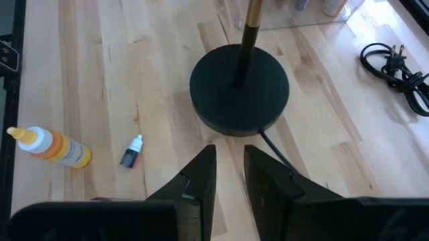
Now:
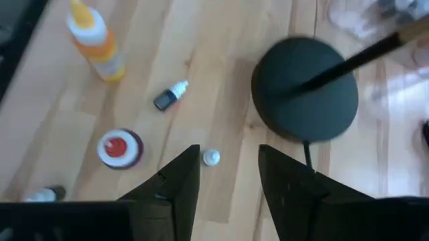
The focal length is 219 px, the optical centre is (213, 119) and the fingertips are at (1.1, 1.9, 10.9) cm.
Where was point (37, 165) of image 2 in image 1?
out of view
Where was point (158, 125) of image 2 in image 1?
[133, 179]
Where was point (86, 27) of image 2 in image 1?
[32, 141]
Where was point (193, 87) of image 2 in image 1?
[148, 136]
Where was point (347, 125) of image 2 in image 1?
[286, 97]
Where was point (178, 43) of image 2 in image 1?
[123, 109]
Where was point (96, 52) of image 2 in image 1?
[51, 153]
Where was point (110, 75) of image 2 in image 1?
[78, 162]
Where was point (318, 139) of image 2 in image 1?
[269, 122]
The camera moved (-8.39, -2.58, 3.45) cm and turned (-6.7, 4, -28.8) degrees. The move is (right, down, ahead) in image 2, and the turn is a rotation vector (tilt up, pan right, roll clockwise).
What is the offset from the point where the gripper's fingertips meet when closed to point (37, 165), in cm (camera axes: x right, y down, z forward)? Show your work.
Match in image 1: out of view, so can't triangulate
Estimated depth: about 23.1 cm
Right of the camera: about -18.8 cm
Down from the camera: about 4.9 cm
From the fingertips = (right, down, depth) - fingertips = (-18.8, 4.9, 23.1) - (1.1, 1.9, 10.9) = (-19.9, 3.0, 12.2) cm
Would closing now pinch that exact spot? no
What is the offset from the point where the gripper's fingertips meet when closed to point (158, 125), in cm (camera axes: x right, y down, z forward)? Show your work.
Match in image 1: (133, 179)
Lens distortion: small
Corrected for the turn = (133, 179) rotated by (6.7, -4, 28.8) degrees = (104, 105)
Parallax in x = 104 - 158 = -54 px
Pixels from centre = 104 - 213 = -109 px
Depth = (focal length * move right - pixels from centre * move ahead) / parallax = (219 * (-8.39) - (-109) * 3.45) / (-54) = (-1837.41 - (-376.05)) / (-54) = -1461.36 / (-54) = 27.1 cm
Right of the camera = (x - centre x) * depth / focal length = (158 - 213) * 27.1 / 219 = -6.8 cm
Down from the camera = (y - centre y) * depth / focal length = (125 - 119) * 27.1 / 219 = 0.7 cm
From the fingertips = (right, down, depth) - fingertips = (-6.8, 0.7, 27.1) - (1.1, 1.9, 10.9) = (-7.9, -1.2, 16.2) cm
Would closing now pinch that exact spot? no
